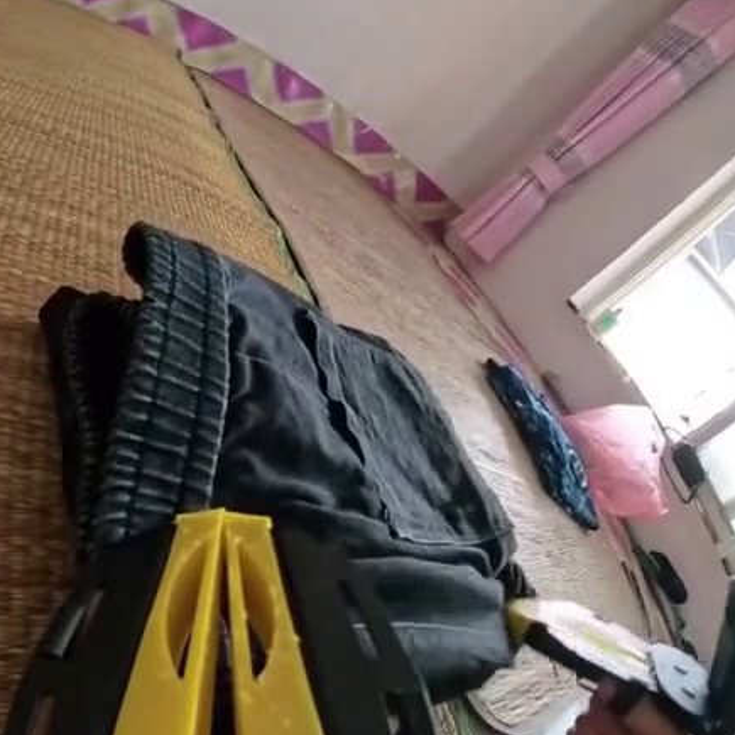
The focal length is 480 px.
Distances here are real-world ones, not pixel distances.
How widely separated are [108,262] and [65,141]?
237mm

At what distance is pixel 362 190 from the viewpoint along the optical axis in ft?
5.804

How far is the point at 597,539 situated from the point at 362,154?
1828 millimetres

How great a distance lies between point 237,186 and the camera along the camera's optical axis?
68.7 cm

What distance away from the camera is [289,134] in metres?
1.635

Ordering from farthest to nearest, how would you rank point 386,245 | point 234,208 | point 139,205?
point 386,245 → point 234,208 → point 139,205

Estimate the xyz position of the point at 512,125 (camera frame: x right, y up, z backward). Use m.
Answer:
(0.765, 1.219, -2.308)

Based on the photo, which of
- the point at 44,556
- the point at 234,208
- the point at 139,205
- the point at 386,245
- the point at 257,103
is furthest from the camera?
the point at 257,103

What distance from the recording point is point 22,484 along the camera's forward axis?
0.159 m

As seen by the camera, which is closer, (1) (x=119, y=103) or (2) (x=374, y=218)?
(1) (x=119, y=103)

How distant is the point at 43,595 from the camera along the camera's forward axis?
13.4 cm

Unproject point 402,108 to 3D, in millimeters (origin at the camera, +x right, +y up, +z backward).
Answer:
(213, 1166, -2091)

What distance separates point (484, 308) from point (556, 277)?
50.7 centimetres

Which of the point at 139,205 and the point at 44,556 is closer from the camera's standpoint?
the point at 44,556

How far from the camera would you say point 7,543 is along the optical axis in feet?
0.449

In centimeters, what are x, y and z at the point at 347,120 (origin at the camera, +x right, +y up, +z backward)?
(-3.2, 107.9, -202.6)

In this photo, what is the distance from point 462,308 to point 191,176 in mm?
1018

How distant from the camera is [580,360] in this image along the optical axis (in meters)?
2.002

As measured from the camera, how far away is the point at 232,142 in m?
0.911

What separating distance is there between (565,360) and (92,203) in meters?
1.991

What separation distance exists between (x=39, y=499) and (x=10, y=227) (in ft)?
0.717

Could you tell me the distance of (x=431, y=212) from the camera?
2.498 meters

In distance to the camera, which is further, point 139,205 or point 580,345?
point 580,345
